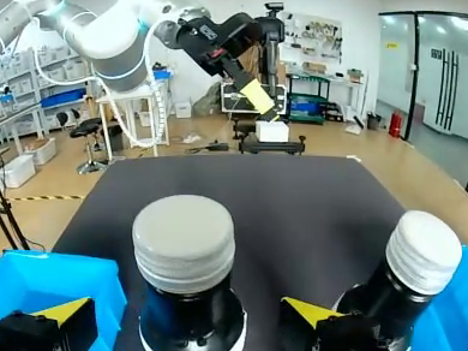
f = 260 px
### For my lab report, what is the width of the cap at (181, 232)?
3.6 cm

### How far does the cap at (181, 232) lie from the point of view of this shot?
9.0 cm

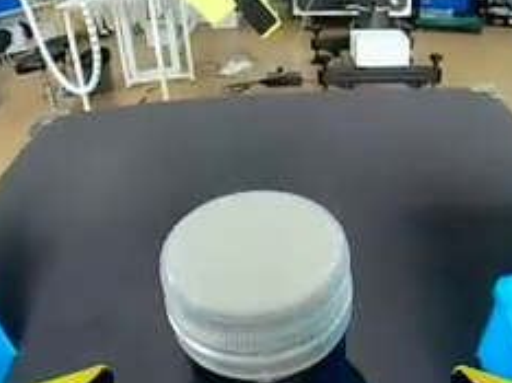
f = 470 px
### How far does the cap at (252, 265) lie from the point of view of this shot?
8.9 cm

